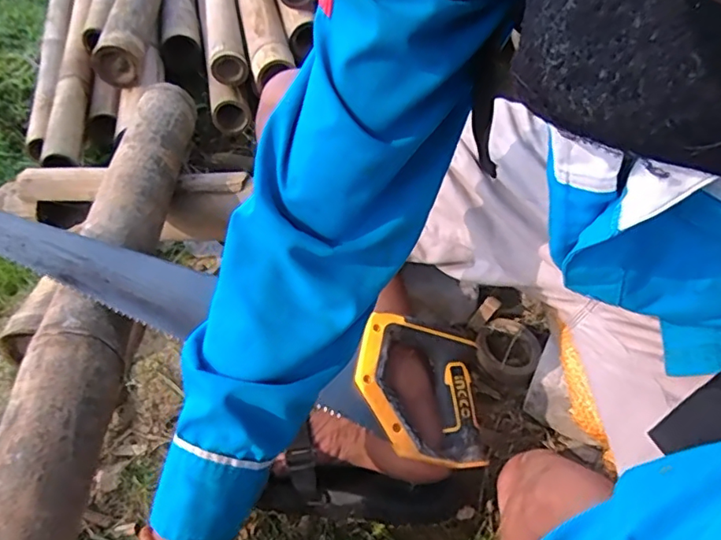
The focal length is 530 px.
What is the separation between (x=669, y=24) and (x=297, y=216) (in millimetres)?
233

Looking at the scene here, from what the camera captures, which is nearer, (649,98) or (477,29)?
(649,98)

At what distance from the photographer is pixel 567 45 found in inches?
7.39

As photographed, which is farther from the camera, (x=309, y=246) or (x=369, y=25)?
(x=309, y=246)

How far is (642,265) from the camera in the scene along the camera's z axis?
31.7 cm

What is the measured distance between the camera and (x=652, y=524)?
0.892 feet

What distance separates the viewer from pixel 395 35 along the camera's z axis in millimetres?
284

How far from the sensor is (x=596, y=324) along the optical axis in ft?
1.567

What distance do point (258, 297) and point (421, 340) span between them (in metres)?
0.257

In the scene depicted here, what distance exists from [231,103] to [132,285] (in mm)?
550

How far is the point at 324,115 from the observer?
31.9cm

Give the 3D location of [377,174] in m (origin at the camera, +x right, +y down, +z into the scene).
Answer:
(0.010, -0.061, 0.340)

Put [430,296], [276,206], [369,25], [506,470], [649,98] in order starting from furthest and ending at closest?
[430,296] → [506,470] → [276,206] → [369,25] → [649,98]

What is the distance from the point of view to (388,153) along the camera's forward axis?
333 mm

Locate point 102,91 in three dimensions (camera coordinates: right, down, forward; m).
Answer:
(-0.500, -0.346, 1.001)

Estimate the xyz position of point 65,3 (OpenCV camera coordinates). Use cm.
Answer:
(-85.4, -77.0, 148.1)

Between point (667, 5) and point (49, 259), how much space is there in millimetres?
519

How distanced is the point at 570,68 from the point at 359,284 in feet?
0.706

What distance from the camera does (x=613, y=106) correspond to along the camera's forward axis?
0.619 ft

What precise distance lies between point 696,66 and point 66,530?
1.546ft

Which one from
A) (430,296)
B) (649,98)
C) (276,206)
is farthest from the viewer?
(430,296)

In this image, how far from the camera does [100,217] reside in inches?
22.45

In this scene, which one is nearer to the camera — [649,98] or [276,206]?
[649,98]
